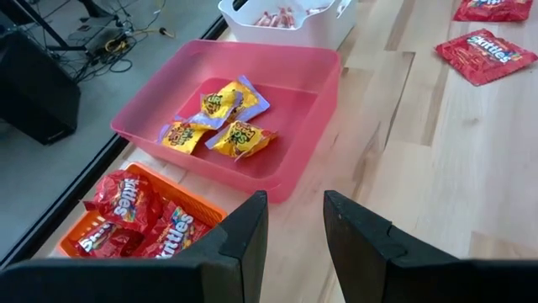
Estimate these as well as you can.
> If a robot mixed up left and right and fetched what it thought was the left one of the yellow plastic candy packet at pixel (241,139) and the red candy packet at pixel (128,204) in this image, which would it bring, the red candy packet at pixel (128,204) or the yellow plastic candy packet at pixel (241,139)?
the yellow plastic candy packet
> Reading this photo right to left, which comes first, the yellow plastic candy packet at pixel (241,139) or the red candy packet at pixel (128,204)?
the yellow plastic candy packet
